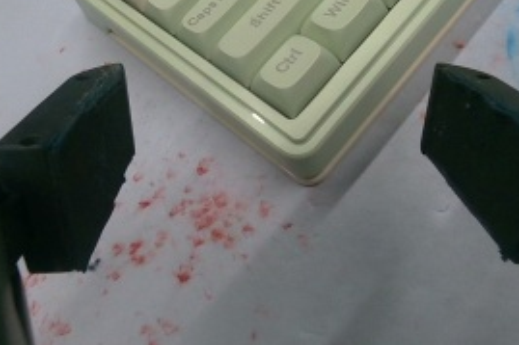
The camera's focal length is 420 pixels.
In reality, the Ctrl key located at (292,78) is 2.2 cm wide.
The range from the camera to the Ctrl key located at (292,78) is 11.9 cm.
